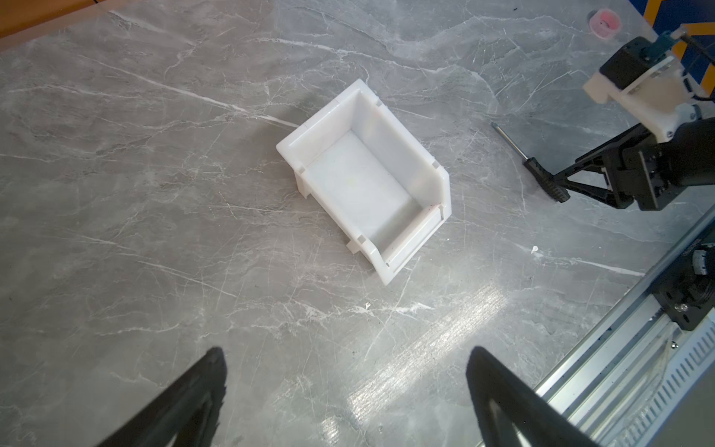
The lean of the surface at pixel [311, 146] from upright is 1°.
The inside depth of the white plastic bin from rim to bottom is 7.4 centimeters.
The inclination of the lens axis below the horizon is 77°.
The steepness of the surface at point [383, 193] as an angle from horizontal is 2°.
